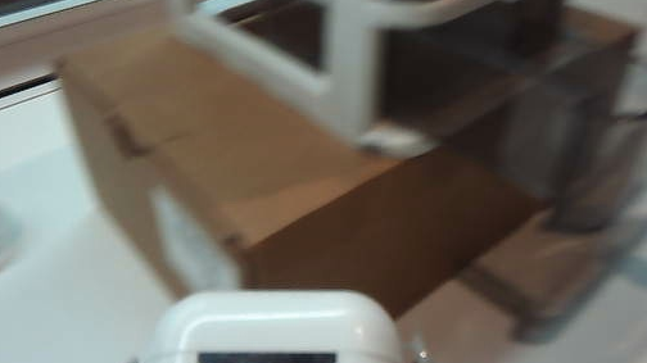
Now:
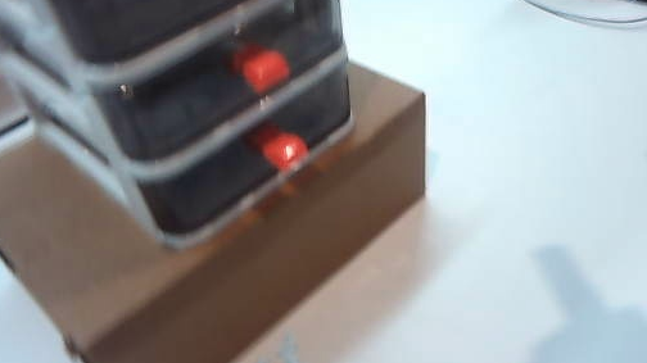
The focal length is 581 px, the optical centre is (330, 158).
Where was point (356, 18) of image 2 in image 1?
hidden
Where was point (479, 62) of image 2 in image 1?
hidden
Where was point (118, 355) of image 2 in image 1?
[276, 275]
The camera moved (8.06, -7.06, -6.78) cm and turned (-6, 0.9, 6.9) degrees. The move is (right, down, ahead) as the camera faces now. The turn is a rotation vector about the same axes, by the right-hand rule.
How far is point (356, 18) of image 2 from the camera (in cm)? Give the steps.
In image 1: hidden, so can't triangulate
Depth ~ 61.5 cm
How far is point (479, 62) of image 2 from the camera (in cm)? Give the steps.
In image 1: hidden, so can't triangulate
Depth ~ 53.1 cm
